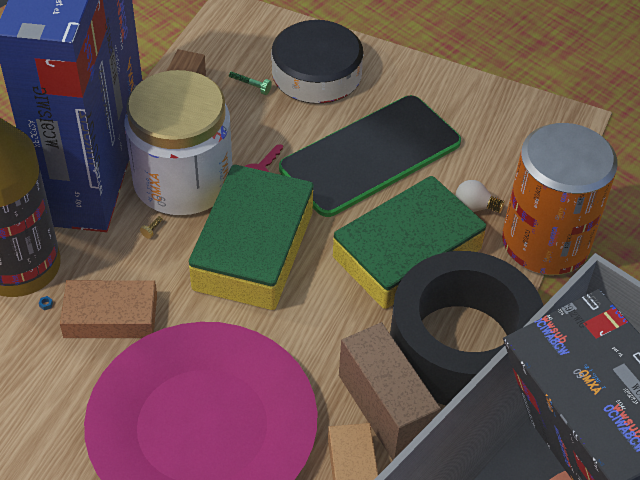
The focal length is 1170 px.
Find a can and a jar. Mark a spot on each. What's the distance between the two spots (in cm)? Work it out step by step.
Can: pixel (317, 61), depth ≈ 106.6 cm
Jar: pixel (178, 141), depth ≈ 92.1 cm
Gap in the image plane ≈ 13.9 cm
Depth gap = 106.6 − 92.1 = 14.5 cm
Distance = √(gap in the image plane² + depth gap²) = √(13.9² + 14.5²) = 20.1 cm
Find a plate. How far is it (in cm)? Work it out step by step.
Pixel: (201, 408)
Opposite edges: (89, 401), (314, 401)
Apparent span = 314 − 89 = 225 px
True span ≈ 16.5 cm
Distance from the camera = focal length × true span ÷ apparent span = 1170 × 16.5 ÷ 225 = 85.8 cm
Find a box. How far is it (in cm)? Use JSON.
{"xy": [386, 387], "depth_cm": 83.1}
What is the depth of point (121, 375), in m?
0.876
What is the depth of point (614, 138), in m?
1.066
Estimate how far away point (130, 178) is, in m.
1.018
